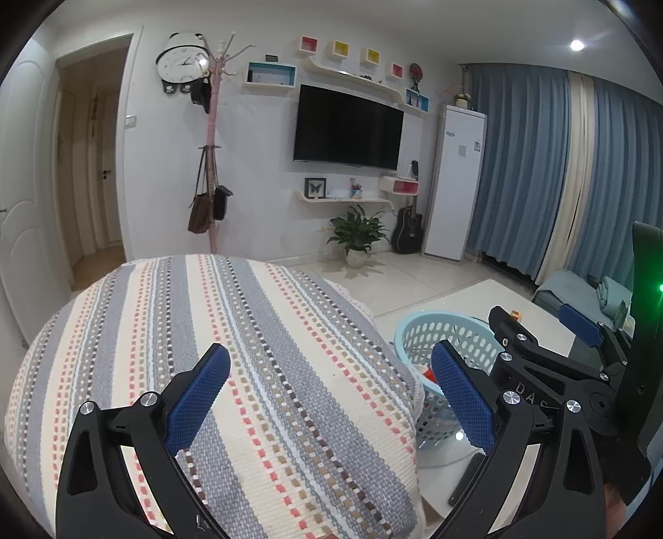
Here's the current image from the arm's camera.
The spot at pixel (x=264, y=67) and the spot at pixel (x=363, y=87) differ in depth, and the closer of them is the spot at pixel (x=264, y=67).
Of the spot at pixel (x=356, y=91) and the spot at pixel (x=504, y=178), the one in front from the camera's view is the spot at pixel (x=356, y=91).
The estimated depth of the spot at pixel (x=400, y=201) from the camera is 8.5 feet.
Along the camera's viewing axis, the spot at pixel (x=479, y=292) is 4.0 feet out.
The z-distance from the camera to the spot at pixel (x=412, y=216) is 8.7 feet.
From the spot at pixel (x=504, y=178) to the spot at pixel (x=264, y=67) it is 8.4 feet.
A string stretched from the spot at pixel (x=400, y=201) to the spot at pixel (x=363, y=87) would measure 4.1 feet.
